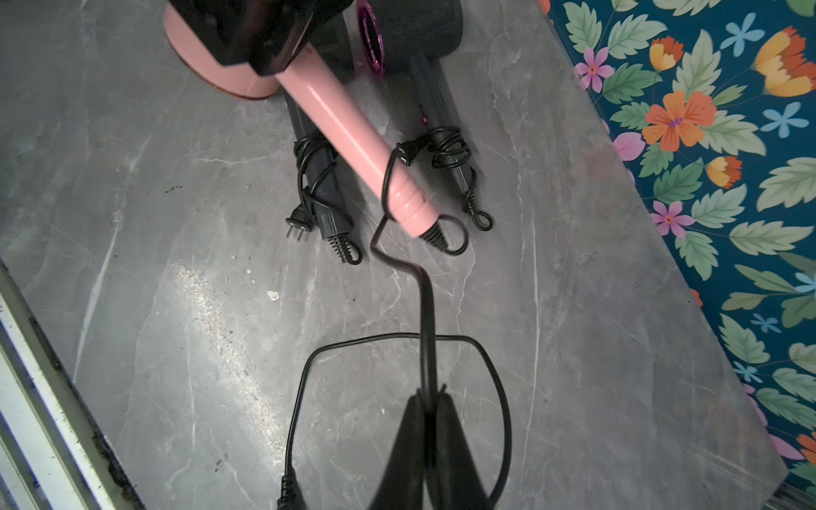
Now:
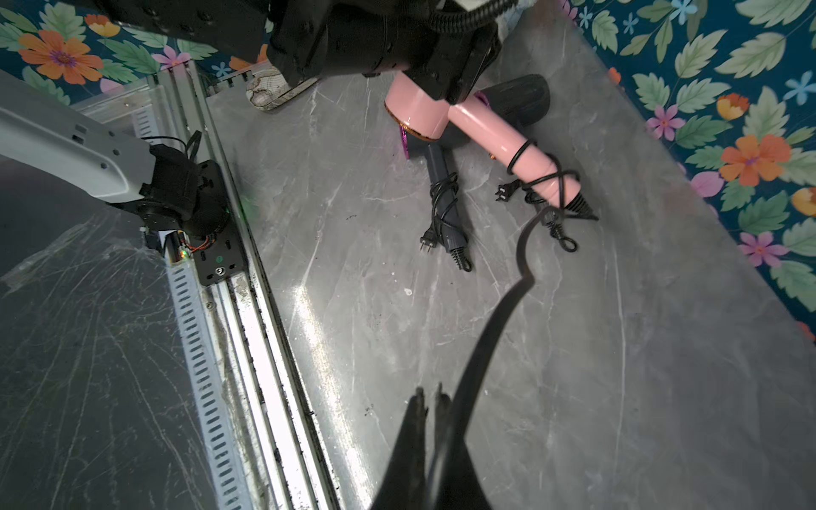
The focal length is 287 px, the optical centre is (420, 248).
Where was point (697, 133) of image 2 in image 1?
[625, 85]
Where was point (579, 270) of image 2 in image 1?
[493, 251]
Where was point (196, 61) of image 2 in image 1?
out of view
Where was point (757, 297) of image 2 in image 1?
[661, 268]
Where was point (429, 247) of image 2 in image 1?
[302, 232]
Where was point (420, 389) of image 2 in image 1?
[293, 424]
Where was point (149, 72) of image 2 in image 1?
out of view
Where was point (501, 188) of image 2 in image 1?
[400, 147]
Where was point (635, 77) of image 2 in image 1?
[566, 6]
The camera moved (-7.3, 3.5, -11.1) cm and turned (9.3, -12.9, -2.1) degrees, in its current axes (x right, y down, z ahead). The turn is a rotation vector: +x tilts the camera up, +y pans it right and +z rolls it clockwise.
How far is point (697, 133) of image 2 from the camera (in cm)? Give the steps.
In image 1: (625, 85)
Lens distortion: small, but non-square pixels can throw off triangulation
Depth by eye ≈ 45.6 cm
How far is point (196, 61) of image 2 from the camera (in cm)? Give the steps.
In image 1: out of view, so can't triangulate
Depth by eye ≈ 57.0 cm
